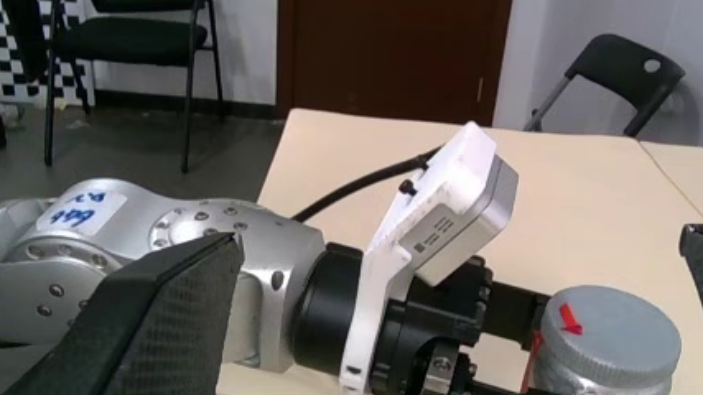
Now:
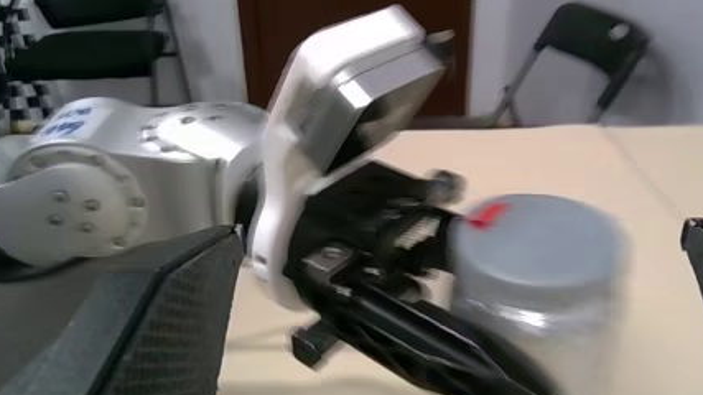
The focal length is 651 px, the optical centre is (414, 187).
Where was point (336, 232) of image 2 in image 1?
moved
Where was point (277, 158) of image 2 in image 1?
moved
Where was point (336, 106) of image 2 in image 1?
moved
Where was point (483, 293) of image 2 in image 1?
moved
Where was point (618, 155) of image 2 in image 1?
[660, 164]
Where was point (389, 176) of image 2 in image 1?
moved
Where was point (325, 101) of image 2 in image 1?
moved
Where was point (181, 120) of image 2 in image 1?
moved
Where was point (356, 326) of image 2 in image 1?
moved
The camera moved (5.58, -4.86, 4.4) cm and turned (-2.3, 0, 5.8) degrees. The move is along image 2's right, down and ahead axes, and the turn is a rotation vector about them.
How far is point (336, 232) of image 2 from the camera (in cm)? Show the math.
In image 1: it moved, so can't triangulate
Estimated depth ≈ 23.2 cm
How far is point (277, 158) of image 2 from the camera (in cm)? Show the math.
In image 1: it moved, so can't triangulate
Estimated depth ≈ 21.9 cm
